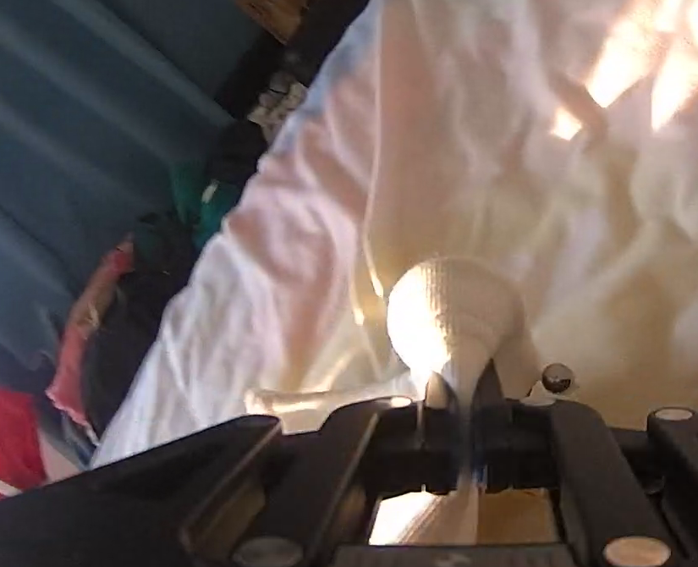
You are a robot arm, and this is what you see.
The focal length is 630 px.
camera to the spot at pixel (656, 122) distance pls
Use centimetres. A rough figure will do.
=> 22 centimetres.
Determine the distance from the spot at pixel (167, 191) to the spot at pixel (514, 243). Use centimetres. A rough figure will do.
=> 133 centimetres.
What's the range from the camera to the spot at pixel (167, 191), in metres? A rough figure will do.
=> 1.47 metres.
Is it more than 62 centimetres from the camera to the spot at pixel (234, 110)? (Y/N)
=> Y.
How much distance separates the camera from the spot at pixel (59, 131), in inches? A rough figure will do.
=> 54 inches.
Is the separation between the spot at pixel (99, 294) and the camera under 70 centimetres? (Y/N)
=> N.
